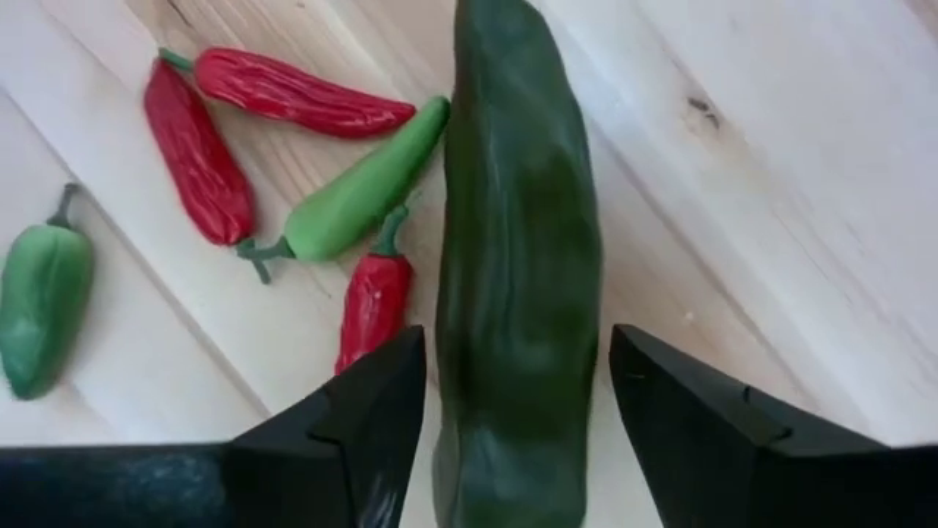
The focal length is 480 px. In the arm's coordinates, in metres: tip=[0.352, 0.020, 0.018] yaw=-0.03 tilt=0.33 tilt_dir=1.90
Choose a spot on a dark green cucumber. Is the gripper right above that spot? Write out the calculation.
Dark green cucumber: at (516, 220)
Spot straight below the gripper: (524, 347)
Gap right in the image: about -0.001 m
Gap up in the image: about 0.029 m
Image right, in the arm's axes = (cos(yaw), sin(yaw)) = (cos(-0.03), sin(-0.03)) = (1.000, -0.030)
Image up, in the arm's axes = (-sin(yaw), cos(yaw)) = (0.030, 1.000)
Move = gap right * image right + gap up * image up = -0.001 * (1.000, -0.030) + 0.029 * (0.030, 1.000) = (0.000, 0.029) m
Goal = tip + move = (0.352, 0.020) + (0.000, 0.029) = (0.352, 0.049) m
Length of the move = sqrt(0.000^2 + 0.029^2) = 0.029 m
Lined up (within 0.02 m)? 0.029 >= 0.02, so no
